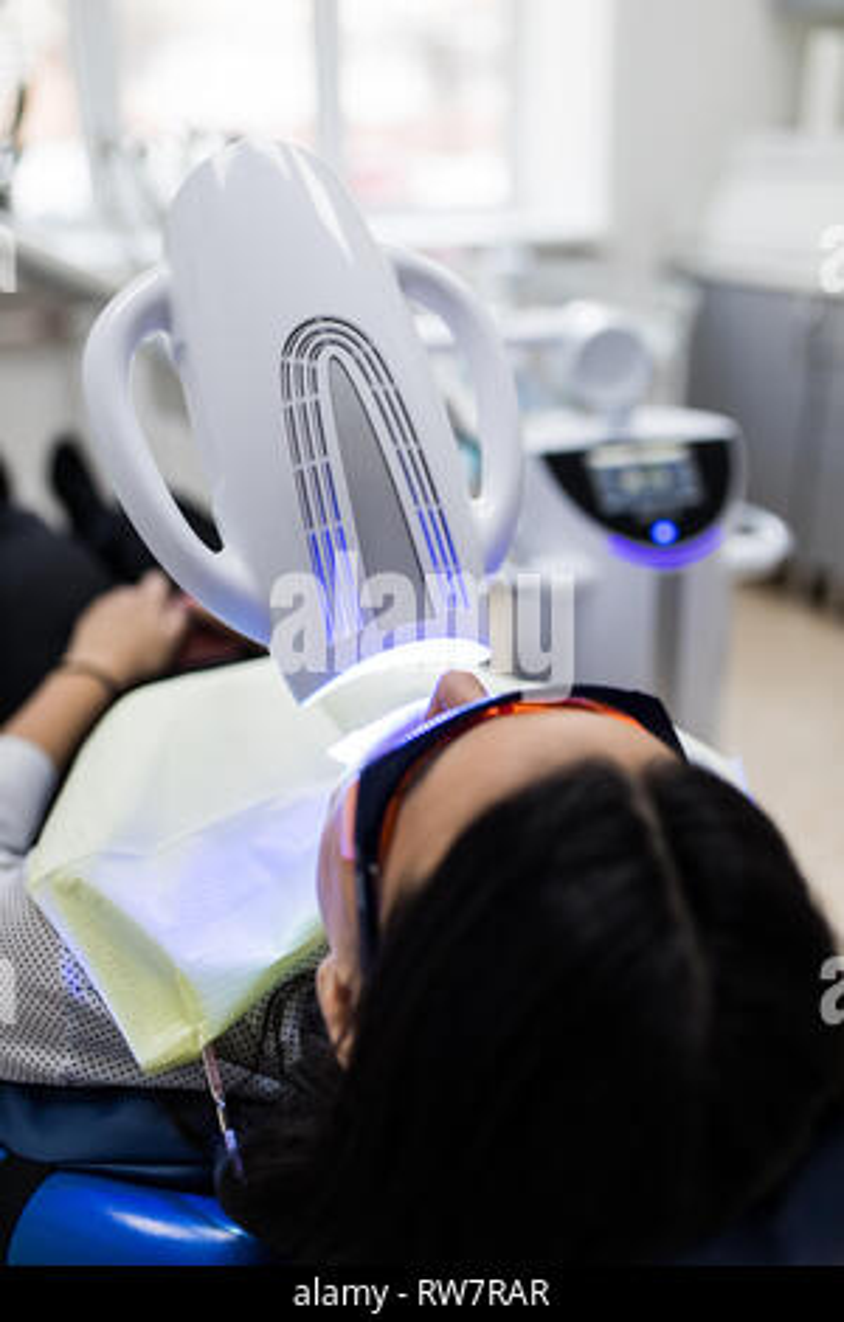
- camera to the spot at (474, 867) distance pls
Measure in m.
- About 0.656 m.
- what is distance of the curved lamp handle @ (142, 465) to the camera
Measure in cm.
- About 78.1 cm.
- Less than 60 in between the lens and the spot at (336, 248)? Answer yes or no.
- Yes.
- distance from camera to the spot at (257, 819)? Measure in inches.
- About 38.4 in.
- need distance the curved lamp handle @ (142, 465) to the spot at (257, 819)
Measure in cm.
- About 26.9 cm.
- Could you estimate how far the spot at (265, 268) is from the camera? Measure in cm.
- About 78.4 cm.
